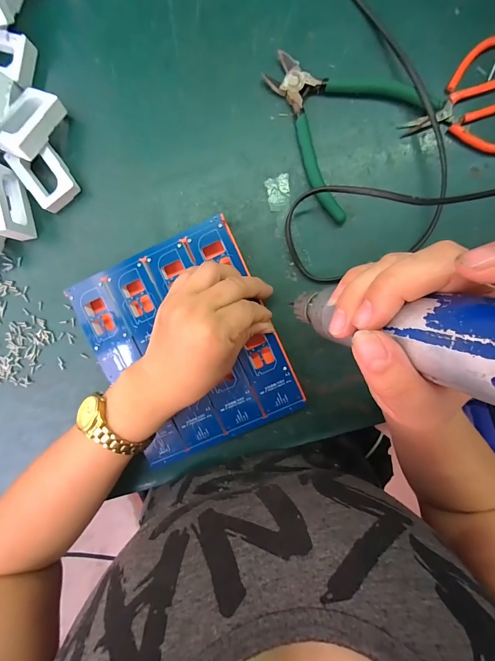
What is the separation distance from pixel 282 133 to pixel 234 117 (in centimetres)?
4.7

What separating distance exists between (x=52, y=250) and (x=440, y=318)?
0.34m

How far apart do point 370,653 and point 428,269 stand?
171mm

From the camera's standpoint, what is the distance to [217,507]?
0.19m

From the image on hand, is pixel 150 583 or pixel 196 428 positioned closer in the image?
pixel 150 583

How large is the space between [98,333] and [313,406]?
0.22 metres

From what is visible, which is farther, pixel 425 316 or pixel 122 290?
pixel 122 290

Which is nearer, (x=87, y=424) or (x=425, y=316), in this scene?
(x=425, y=316)

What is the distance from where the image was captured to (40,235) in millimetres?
307

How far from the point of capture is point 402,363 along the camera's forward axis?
0.424ft

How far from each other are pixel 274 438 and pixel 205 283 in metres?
0.18

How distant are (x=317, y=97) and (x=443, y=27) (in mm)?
126

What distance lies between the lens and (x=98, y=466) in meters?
0.25

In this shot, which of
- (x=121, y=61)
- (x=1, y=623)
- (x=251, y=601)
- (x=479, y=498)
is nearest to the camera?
(x=251, y=601)

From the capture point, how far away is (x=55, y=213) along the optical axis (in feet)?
0.98

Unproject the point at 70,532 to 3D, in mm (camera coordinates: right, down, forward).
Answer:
(-149, 169, 258)

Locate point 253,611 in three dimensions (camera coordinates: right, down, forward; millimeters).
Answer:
(3, 138, 151)

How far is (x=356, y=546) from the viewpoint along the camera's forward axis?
0.17m

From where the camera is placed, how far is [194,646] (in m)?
0.14

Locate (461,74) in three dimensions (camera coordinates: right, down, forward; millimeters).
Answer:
(186, -222, 268)

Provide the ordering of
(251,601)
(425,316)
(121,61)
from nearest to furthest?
(425,316), (251,601), (121,61)

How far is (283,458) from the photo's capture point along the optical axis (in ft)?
0.98

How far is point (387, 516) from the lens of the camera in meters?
0.18
